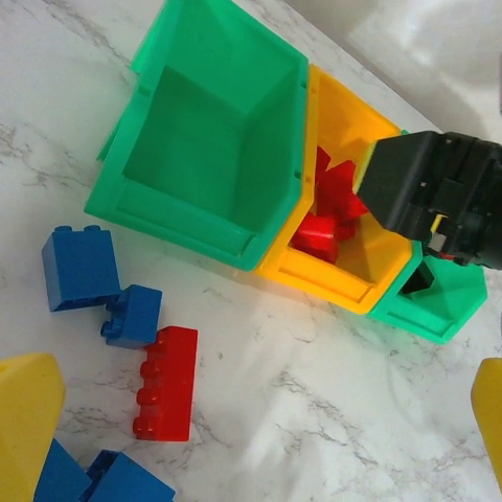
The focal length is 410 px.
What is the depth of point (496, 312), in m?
0.574
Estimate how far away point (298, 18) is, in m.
0.505
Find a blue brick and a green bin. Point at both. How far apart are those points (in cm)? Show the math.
Blue brick: pixel (80, 260), depth ≈ 22.4 cm
Green bin: pixel (200, 175), depth ≈ 33.2 cm
Offset in the image plane ≈ 8.3 cm
Depth offset = 33.2 - 22.4 = 10.8 cm
Distance = √(offset in the image plane² + depth offset²) = √(8.3² + 10.8²) = 13.6 cm
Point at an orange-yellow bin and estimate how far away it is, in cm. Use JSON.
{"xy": [342, 124], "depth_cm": 39.0}
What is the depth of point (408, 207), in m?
0.234
